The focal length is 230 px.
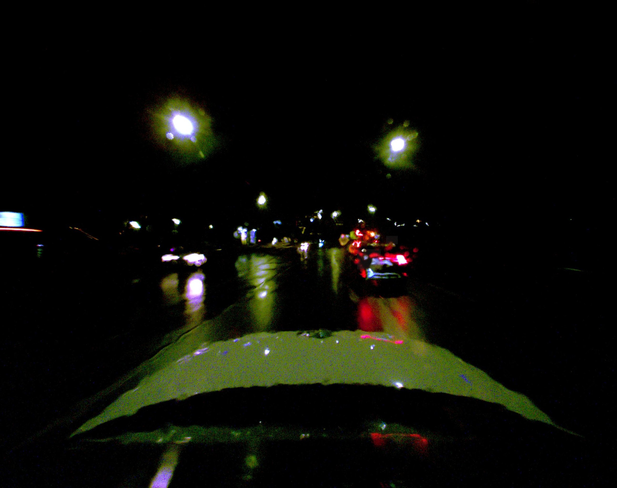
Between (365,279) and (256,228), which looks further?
(256,228)

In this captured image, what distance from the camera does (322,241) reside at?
55943 mm

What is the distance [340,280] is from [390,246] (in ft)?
9.85

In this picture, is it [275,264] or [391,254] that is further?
[275,264]

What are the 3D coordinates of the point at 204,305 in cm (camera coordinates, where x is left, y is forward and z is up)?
(274, 586, -157)

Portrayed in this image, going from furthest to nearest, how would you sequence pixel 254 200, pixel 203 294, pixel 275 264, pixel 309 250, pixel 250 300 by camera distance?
pixel 309 250
pixel 254 200
pixel 275 264
pixel 203 294
pixel 250 300

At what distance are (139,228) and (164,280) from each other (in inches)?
248

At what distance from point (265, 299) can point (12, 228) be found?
2155 cm

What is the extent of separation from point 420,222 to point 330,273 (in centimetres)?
1242

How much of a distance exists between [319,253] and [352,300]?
49.6m

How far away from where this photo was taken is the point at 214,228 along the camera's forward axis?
212ft

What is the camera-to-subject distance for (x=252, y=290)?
7.53 m

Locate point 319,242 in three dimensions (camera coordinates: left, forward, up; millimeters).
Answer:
(-1628, 56036, 25)

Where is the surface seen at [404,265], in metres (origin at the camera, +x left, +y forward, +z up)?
(-2.91, 7.37, -0.71)

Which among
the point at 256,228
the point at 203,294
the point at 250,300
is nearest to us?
the point at 250,300

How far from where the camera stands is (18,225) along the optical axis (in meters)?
16.5

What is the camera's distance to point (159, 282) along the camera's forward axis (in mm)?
9078

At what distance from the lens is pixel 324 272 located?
480 inches

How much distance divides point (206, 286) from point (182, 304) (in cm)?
253

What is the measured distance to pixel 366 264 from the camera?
7.57m

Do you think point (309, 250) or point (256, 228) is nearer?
point (256, 228)

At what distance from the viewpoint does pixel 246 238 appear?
73.1m

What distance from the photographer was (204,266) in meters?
14.0
